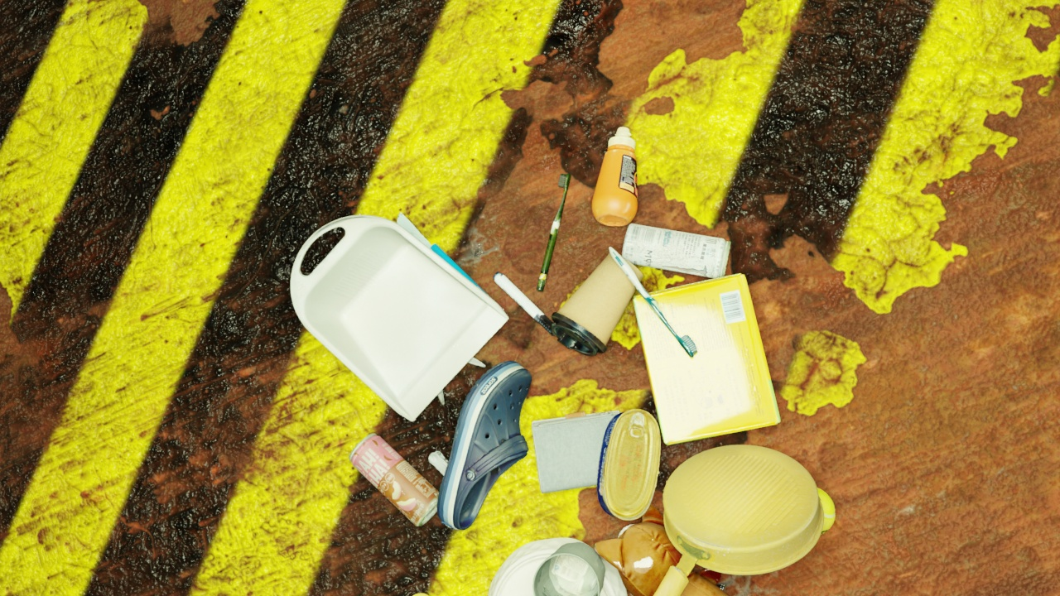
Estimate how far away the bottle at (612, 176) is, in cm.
112.1
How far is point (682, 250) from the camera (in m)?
1.06
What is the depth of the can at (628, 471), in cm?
103.9
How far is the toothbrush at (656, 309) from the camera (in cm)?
103.6
